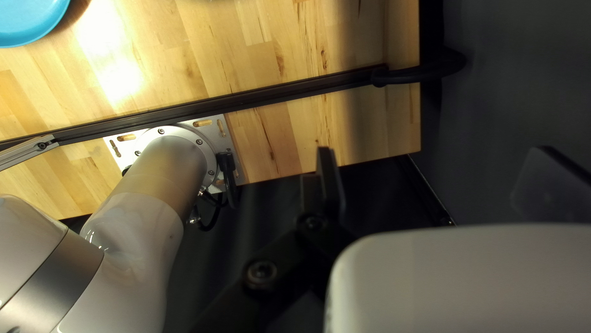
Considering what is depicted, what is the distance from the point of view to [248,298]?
89 mm

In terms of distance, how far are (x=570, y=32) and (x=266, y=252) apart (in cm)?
39.3

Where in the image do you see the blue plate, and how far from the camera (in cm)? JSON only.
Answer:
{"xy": [24, 19], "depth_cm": 40.3}

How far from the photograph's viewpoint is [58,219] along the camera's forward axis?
25.9 cm

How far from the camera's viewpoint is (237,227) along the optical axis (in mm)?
622

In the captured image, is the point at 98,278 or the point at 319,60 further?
the point at 319,60

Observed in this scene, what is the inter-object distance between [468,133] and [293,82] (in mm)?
298

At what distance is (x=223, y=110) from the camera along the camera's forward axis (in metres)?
0.465

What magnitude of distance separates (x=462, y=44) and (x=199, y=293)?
0.579 m

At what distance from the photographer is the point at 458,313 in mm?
61

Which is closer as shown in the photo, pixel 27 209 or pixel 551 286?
pixel 551 286

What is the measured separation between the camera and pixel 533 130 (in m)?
0.393

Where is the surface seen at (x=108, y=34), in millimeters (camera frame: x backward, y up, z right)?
(-419, 168, -236)

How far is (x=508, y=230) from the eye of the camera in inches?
3.07

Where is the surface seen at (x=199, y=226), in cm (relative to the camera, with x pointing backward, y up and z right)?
(-55.3, -10.3, -15.8)

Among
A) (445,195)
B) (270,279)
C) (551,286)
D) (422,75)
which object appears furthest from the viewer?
(445,195)

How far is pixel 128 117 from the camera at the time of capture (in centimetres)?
47.6
